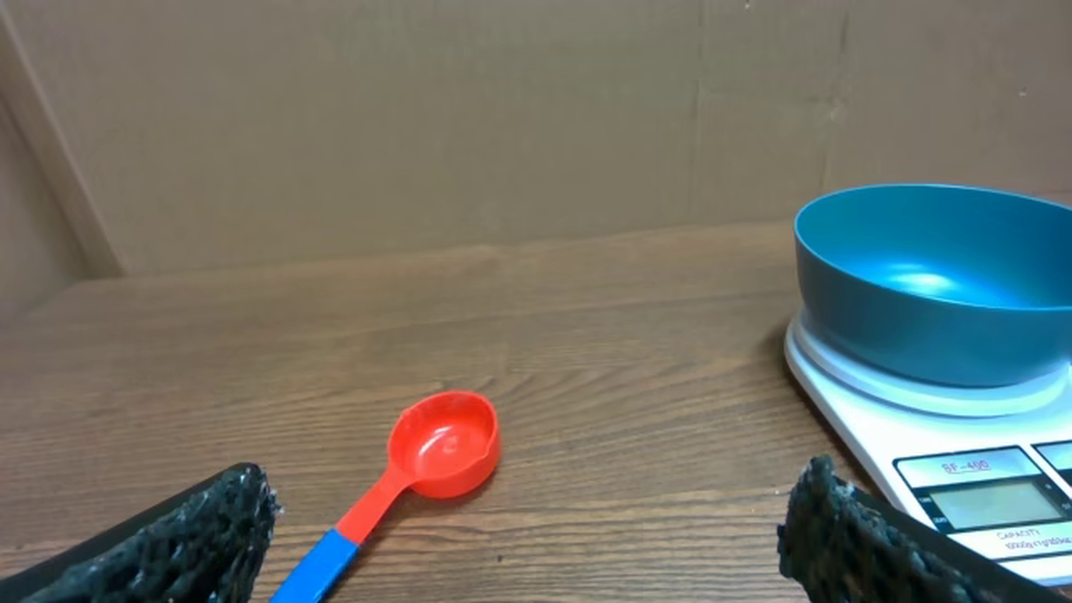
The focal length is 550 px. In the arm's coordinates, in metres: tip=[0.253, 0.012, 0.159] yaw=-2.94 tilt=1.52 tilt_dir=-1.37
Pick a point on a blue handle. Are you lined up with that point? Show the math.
Blue handle: at (325, 566)
Spot straight below the gripper: below the image
Offset right in the image ≈ -0.111 m
Offset up in the image ≈ 0.094 m
Image right, in the arm's axes = (cos(yaw), sin(yaw)) = (cos(-2.94), sin(-2.94)) = (-0.980, -0.200)
Image up, in the arm's axes = (-sin(yaw), cos(yaw)) = (0.200, -0.980)
Move = offset right × image right + offset up × image up = -0.111 × (-0.980, -0.200) + 0.094 × (0.200, -0.980) = (0.128, -0.070) m
Target = tip + move = (0.253, 0.012) + (0.128, -0.070) = (0.381, -0.058) m
Distance to move = √(0.128² + (-0.070)²) = 0.146 m
Lined up (within 0.02 m)? 0.146 ≥ 0.02, so no
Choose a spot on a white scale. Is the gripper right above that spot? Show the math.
White scale: at (962, 451)
Spot straight below the gripper: below the image
Offset right in the image ≈ 0.206 m
Offset up in the image ≈ 0.136 m
Image right, in the arm's axes = (cos(yaw), sin(yaw)) = (cos(-2.94), sin(-2.94)) = (-0.980, -0.200)
Image up, in the arm's axes = (-sin(yaw), cos(yaw)) = (0.200, -0.980)
Move = offset right × image right + offset up × image up = 0.206 × (-0.980, -0.200) + 0.136 × (0.200, -0.980) = (-0.175, -0.174) m
Target = tip + move = (0.253, 0.012) + (-0.175, -0.174) = (0.078, -0.162) m
Distance to move = √((-0.175)² + (-0.174)²) = 0.247 m
Lined up (within 0.02 m)? 0.247 ≥ 0.02, so no
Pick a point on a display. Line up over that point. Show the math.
Display: at (977, 505)
Spot straight below the gripper: below the image
Offset right in the image ≈ 0.195 m
Offset up in the image ≈ 0.107 m
Image right, in the arm's axes = (cos(yaw), sin(yaw)) = (cos(-2.94), sin(-2.94)) = (-0.980, -0.200)
Image up, in the arm's axes = (-sin(yaw), cos(yaw)) = (0.200, -0.980)
Move = offset right × image right + offset up × image up = 0.195 × (-0.980, -0.200) + 0.107 × (0.200, -0.980) = (-0.170, -0.144) m
Target = tip + move = (0.253, 0.012) + (-0.170, -0.144) = (0.083, -0.132) m
Distance to move = √((-0.170)² + (-0.144)²) = 0.223 m
Lined up before moving (within 0.02 m)? 0.223 ≥ 0.02, so no
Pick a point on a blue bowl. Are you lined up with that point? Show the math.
Blue bowl: at (935, 260)
Spot straight below the gripper: below the image
Offset right in the image ≈ 0.269 m
Offset up in the image ≈ 0.276 m
Image right, in the arm's axes = (cos(yaw), sin(yaw)) = (cos(-2.94), sin(-2.94)) = (-0.980, -0.200)
Image up, in the arm's axes = (-sin(yaw), cos(yaw)) = (0.200, -0.980)
Move = offset right × image right + offset up × image up = 0.269 × (-0.980, -0.200) + 0.276 × (0.200, -0.980) = (-0.208, -0.324) m
Target = tip + move = (0.253, 0.012) + (-0.208, -0.324) = (0.045, -0.312) m
Distance to move = √((-0.208)² + (-0.324)²) = 0.385 m
Lined up (within 0.02 m)? 0.385 ≥ 0.02, so no
